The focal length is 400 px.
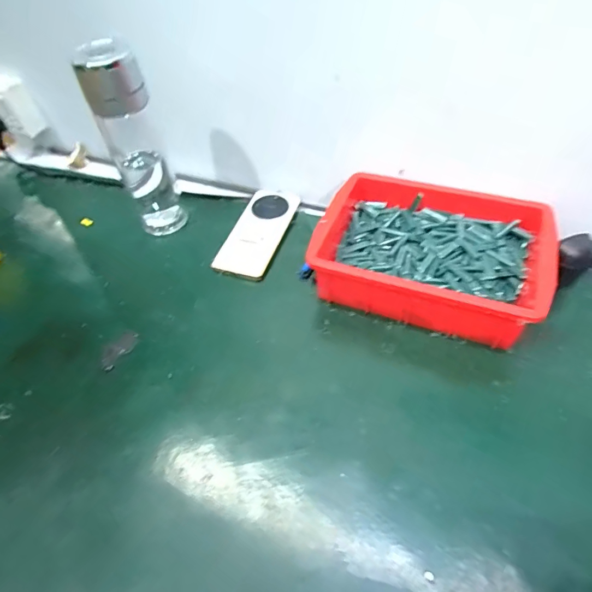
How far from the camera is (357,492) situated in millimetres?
353

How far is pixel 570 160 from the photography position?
0.612m

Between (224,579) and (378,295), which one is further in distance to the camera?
(378,295)

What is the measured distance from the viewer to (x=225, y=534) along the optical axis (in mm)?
340

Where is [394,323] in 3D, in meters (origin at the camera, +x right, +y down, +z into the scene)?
(0.115, 0.032, 0.470)

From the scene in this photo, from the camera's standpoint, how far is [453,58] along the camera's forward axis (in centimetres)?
57.6

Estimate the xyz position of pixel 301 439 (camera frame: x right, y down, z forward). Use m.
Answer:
(0.005, 0.140, 0.390)

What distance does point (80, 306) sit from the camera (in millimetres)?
509

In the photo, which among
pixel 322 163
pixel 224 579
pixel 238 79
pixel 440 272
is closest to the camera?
pixel 224 579

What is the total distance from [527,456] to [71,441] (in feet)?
1.425

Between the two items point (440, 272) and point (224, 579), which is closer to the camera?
point (224, 579)

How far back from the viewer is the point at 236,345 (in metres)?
0.462

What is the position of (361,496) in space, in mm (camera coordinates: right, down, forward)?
(57, 175, 351)

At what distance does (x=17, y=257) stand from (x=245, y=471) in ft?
1.518

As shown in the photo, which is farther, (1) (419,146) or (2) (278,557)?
(1) (419,146)

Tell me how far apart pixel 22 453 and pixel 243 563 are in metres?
0.249

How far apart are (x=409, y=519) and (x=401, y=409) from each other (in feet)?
0.314

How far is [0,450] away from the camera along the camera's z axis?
0.403 metres

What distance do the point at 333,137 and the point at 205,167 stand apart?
210mm

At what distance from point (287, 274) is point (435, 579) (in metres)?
0.353

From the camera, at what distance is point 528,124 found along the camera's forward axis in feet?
2.007

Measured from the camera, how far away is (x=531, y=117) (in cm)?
60.8

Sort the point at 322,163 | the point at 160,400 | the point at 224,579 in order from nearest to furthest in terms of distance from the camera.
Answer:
the point at 224,579 < the point at 160,400 < the point at 322,163
